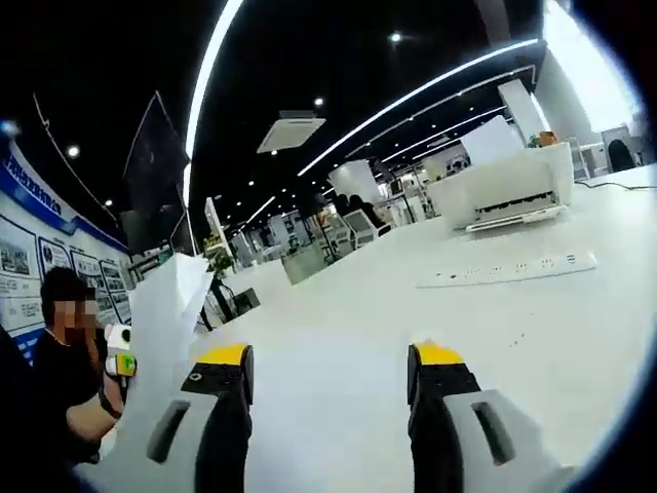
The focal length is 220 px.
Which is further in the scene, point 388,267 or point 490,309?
point 388,267

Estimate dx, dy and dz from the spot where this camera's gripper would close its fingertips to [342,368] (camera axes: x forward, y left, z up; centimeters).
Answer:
(8.1, -0.3, -7.3)

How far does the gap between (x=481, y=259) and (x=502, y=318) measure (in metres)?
0.17

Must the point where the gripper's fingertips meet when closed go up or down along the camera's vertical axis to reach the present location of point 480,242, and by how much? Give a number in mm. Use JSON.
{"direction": "up", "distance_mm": 69}

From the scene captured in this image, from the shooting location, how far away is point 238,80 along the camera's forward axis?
1797 mm

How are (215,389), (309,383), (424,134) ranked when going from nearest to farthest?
(215,389), (309,383), (424,134)

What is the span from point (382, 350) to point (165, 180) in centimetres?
82.3

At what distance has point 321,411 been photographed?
15.2 cm

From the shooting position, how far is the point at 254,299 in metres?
1.89

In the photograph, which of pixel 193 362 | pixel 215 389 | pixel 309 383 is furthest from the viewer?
pixel 193 362

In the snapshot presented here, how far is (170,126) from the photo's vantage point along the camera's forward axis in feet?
1.55

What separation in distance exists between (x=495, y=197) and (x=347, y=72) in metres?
3.05

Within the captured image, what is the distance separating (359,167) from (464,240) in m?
5.01

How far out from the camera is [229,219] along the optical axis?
485.5cm

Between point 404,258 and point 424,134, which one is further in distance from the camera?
point 424,134

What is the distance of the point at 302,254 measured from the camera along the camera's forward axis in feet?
16.25

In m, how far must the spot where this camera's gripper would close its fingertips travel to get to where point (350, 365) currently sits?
0.11

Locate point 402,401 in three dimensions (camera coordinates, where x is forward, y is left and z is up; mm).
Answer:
(132, -58, -119)

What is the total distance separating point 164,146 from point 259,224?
4.57 meters

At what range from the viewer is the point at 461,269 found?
0.31 metres

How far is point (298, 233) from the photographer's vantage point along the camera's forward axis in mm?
4983

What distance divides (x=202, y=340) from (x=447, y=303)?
558 millimetres

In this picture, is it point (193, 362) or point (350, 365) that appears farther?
point (193, 362)

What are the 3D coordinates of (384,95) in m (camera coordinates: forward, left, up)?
(3.129, -1.004, 2.823)

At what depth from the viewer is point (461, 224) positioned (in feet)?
1.69

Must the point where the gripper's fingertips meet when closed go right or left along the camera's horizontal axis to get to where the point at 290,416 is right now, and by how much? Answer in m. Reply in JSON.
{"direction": "left", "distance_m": 0.048}

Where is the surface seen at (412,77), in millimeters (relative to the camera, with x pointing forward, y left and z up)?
(2649, -1426, 2966)
